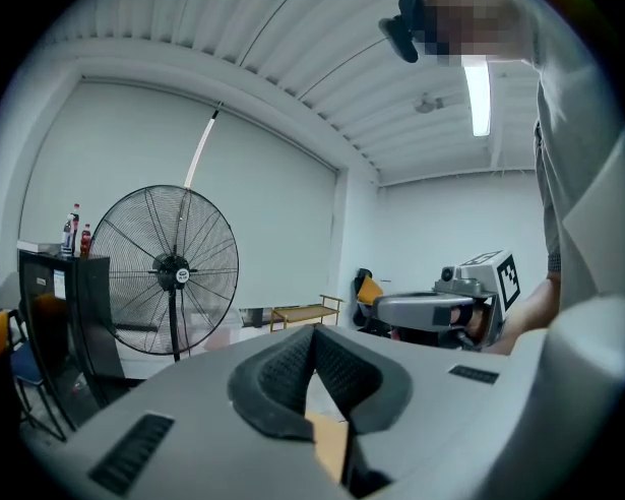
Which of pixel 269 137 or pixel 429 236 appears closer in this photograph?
pixel 269 137

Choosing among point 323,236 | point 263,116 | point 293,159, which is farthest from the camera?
point 323,236

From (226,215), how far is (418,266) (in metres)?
2.390

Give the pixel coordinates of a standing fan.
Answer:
(163,270)

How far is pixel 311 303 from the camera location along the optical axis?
1808 millimetres

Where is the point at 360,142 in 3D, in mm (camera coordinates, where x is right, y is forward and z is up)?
(628, 1731, 1404)

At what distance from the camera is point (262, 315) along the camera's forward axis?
1.454 metres

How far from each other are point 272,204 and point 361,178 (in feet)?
4.488

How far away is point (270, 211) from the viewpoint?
1426mm

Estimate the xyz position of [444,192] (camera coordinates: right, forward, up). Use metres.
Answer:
(1.894, 1.738, 0.826)

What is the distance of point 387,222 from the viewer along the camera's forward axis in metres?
2.289

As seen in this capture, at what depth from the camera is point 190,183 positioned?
3.148 ft

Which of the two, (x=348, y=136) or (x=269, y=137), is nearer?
(x=269, y=137)

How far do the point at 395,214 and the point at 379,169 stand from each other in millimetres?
794

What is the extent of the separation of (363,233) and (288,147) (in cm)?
146.3

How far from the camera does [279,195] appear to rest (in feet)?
4.837

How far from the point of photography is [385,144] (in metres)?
1.683

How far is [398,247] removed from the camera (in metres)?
2.132
